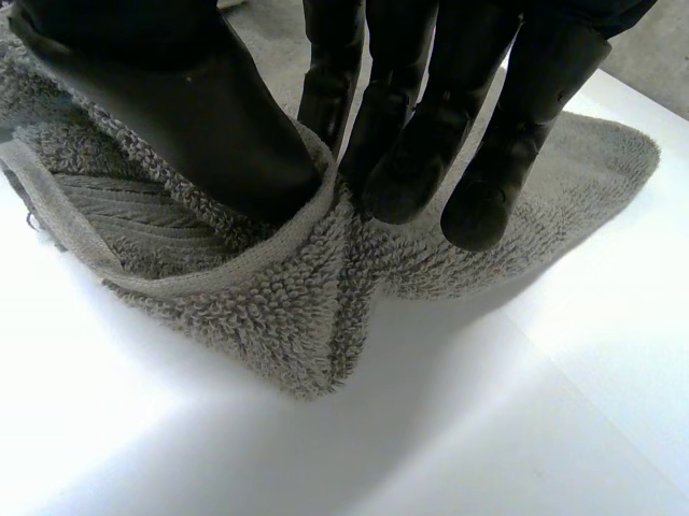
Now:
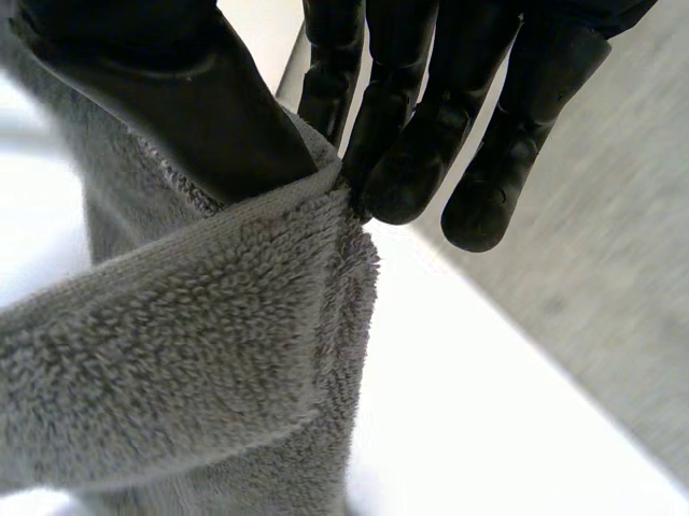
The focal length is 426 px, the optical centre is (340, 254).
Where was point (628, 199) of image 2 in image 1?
out of view
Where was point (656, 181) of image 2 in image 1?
out of view
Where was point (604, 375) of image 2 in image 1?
out of view
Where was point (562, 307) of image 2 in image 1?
out of view
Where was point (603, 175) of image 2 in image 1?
out of view
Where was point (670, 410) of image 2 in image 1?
out of view
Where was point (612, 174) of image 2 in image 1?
out of view
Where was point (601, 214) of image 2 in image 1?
out of view
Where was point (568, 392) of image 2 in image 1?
out of view
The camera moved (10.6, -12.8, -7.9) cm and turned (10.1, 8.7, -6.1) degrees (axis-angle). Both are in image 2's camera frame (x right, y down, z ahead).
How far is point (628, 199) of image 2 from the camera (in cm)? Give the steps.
Same point in image 1: out of view, so can't triangulate
Estimated depth ≈ 56.7 cm
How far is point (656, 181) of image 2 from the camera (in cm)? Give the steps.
Same point in image 1: out of view, so can't triangulate
Estimated depth ≈ 54.4 cm
